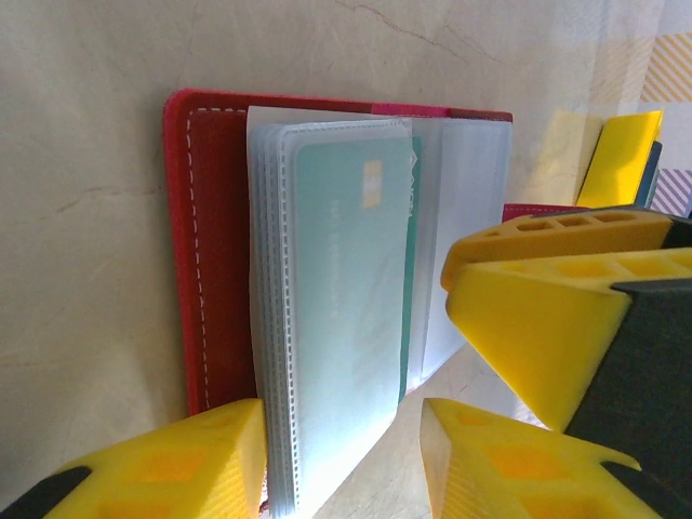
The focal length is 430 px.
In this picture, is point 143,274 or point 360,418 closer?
point 143,274

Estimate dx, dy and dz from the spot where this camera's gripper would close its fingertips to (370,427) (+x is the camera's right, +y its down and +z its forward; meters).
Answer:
(0.008, 0.013, 0.030)

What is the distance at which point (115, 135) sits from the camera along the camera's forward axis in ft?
0.220

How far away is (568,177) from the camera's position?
316 millimetres

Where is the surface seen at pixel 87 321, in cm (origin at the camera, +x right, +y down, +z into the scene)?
(-4.2, 1.0, 7.0)

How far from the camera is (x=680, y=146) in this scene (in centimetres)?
56.5

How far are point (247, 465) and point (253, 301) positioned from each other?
30mm

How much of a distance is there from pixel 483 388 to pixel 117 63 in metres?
0.253

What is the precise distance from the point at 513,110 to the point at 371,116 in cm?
11.6

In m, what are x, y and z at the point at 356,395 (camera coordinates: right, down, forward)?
(0.004, 0.035, 0.111)

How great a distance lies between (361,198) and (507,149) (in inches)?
4.22

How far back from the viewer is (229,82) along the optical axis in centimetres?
8.1

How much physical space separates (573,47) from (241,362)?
0.277 metres

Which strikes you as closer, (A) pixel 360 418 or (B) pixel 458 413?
(B) pixel 458 413

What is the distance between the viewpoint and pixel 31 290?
0.206 feet

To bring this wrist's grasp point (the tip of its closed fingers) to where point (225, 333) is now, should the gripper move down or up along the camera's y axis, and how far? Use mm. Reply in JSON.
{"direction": "up", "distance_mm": 20}

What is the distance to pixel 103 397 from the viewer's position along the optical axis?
0.075 m

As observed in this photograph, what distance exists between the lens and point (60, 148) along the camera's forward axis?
0.062 meters

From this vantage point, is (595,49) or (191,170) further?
(595,49)

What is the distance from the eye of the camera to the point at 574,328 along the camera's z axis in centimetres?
8.6

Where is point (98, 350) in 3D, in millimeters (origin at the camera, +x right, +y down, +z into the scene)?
(-41, 15, 72)

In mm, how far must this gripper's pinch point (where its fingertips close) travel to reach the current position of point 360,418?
25

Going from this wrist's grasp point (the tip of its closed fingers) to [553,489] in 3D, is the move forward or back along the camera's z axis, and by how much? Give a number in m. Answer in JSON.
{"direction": "back", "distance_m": 0.036}

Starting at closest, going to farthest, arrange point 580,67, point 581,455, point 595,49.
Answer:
point 581,455 < point 580,67 < point 595,49

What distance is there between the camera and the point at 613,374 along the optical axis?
8.5 centimetres

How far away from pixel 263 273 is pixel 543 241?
84mm

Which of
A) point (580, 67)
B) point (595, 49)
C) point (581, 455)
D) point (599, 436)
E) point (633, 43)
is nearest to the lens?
point (581, 455)
